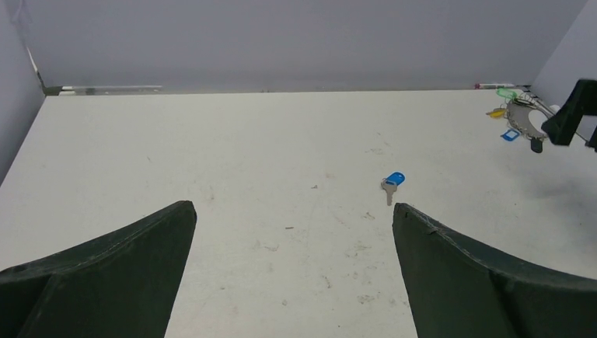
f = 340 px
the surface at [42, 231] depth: 44 cm
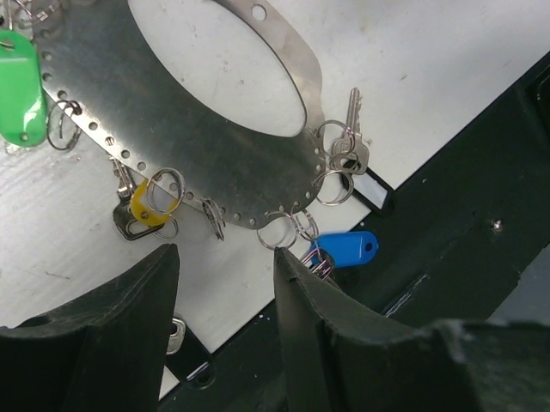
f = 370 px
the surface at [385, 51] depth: 24 cm
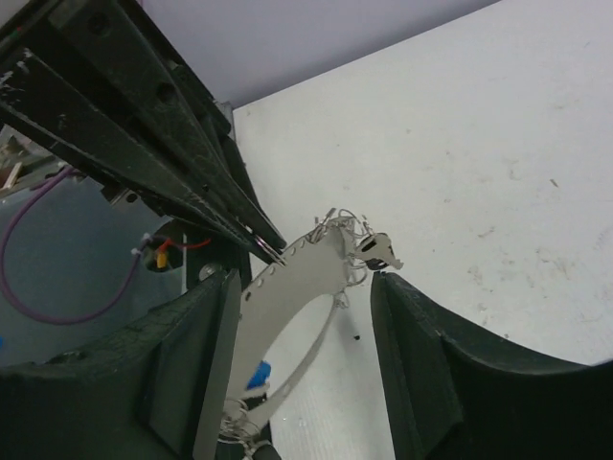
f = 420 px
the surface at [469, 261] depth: 41 cm
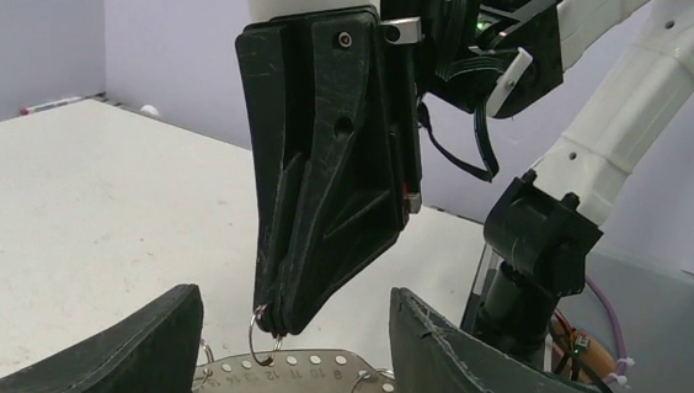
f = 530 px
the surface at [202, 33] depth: 87 cm
